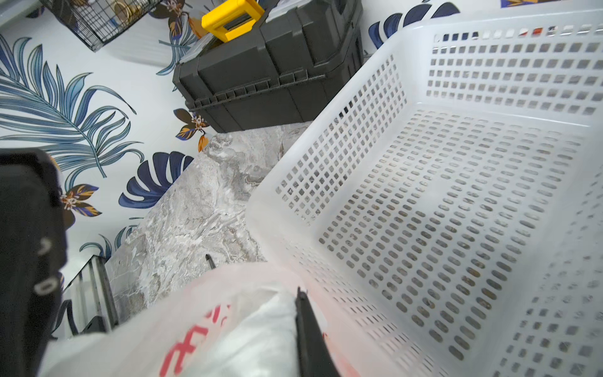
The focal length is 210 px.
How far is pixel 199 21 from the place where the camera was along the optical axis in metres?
0.589

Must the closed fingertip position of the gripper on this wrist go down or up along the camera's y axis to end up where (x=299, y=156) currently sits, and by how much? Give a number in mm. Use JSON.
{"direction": "up", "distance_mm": 84}

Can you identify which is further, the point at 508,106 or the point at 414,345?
the point at 508,106

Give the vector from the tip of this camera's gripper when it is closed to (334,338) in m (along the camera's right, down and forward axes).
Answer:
(0.027, 0.044, 0.044)

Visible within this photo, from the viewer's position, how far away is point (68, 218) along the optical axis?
1.627ft

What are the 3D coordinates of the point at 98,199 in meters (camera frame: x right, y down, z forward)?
(-0.483, 0.035, 0.526)

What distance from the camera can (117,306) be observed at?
1.307ft

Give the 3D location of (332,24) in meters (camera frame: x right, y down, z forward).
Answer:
(0.062, -0.228, 0.322)

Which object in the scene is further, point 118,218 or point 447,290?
point 118,218

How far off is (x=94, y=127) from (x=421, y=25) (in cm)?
67.7

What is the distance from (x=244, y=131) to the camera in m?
0.555

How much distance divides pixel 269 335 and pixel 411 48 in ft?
1.257

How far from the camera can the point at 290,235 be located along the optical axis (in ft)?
0.851

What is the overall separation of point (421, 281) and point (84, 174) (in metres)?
0.692

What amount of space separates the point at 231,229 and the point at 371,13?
0.517 meters

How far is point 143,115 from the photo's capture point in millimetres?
551

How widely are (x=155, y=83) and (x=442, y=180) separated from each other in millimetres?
664

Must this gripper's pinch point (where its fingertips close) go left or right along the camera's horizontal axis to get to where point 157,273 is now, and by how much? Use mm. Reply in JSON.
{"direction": "left", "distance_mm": 259}

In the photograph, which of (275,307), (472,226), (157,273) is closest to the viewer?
(275,307)

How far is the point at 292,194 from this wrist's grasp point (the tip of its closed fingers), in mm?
179

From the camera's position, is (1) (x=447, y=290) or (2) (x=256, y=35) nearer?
(1) (x=447, y=290)

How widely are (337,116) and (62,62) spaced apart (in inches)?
22.56

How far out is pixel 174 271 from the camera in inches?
15.15

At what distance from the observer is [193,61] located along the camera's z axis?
448 millimetres

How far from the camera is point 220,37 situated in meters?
0.446

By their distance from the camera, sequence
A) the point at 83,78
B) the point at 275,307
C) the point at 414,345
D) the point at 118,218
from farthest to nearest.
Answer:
the point at 118,218 > the point at 83,78 > the point at 414,345 > the point at 275,307

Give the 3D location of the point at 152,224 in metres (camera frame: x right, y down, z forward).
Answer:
(-0.336, 0.090, 0.507)
